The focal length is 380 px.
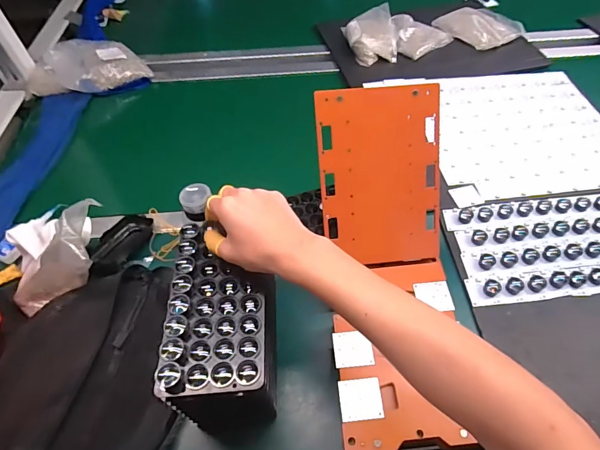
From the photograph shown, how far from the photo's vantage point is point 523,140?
28.32 inches

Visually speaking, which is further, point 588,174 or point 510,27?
point 510,27

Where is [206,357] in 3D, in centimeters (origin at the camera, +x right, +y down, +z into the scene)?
(-9.0, 12.9, 37.5)

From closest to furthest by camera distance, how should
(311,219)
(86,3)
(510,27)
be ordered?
(311,219)
(510,27)
(86,3)

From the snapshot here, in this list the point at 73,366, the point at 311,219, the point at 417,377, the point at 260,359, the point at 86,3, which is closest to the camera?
the point at 417,377

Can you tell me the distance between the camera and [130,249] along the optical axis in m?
0.612

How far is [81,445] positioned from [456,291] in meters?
0.513

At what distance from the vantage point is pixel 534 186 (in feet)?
2.123

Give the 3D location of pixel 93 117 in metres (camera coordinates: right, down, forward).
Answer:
(-0.459, -0.239, 0.890)

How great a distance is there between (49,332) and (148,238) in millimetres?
191

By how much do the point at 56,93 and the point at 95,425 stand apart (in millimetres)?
731

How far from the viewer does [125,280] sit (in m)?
0.536

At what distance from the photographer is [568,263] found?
546 mm

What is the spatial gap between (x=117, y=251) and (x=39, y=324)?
0.144 meters

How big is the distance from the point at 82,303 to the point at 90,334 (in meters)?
0.051

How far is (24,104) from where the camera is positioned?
886mm

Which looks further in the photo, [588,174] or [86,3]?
[86,3]

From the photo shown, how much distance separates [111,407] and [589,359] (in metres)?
0.607

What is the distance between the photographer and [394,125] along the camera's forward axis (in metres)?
0.487

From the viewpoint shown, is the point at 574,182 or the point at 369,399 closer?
the point at 369,399

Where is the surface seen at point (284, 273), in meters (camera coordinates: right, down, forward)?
(-0.014, 0.045, 0.356)

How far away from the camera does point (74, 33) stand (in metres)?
1.121

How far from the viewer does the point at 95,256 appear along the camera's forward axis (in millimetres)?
586
